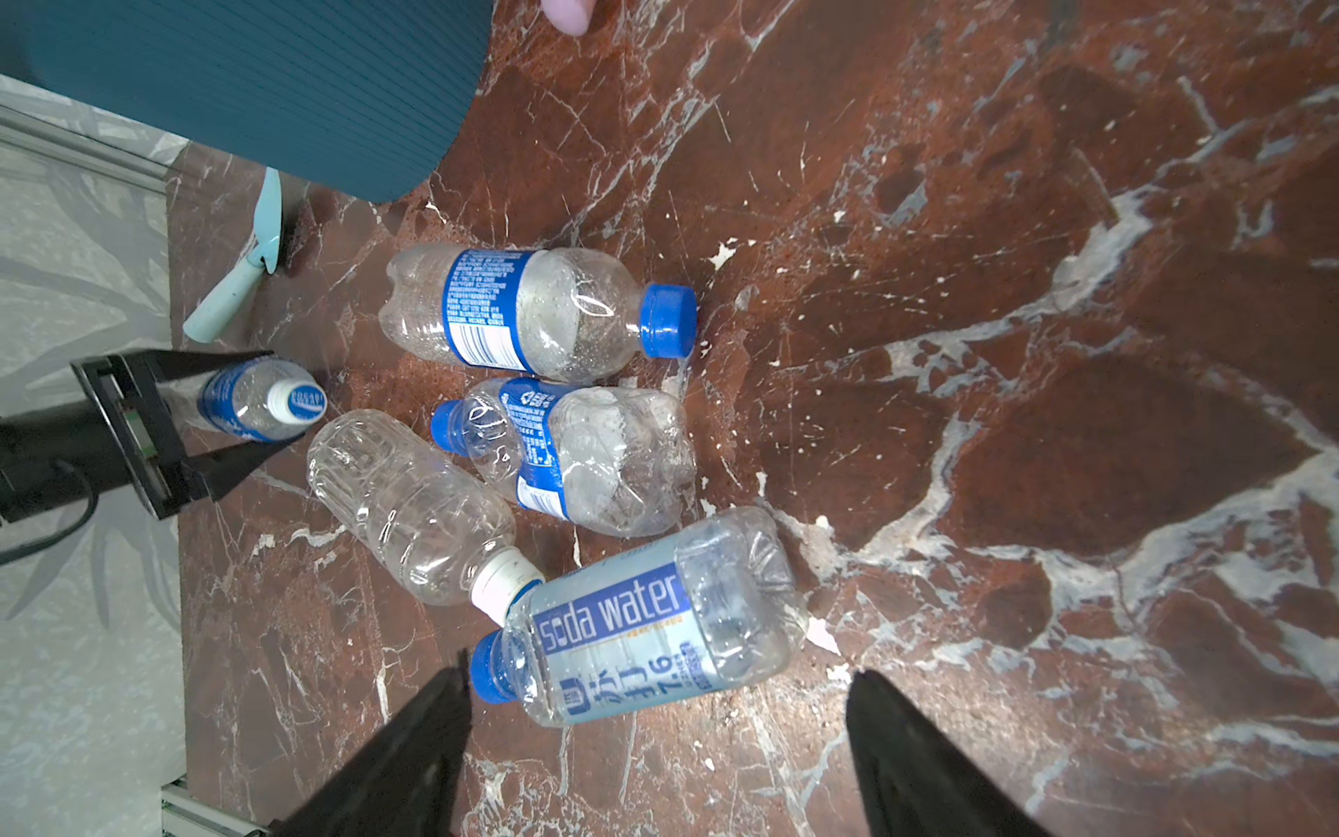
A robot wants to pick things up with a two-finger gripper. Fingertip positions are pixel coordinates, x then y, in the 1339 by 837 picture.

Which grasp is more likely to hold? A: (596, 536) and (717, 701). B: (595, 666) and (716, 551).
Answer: A

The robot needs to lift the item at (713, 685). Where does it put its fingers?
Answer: [[591, 536], [646, 719]]

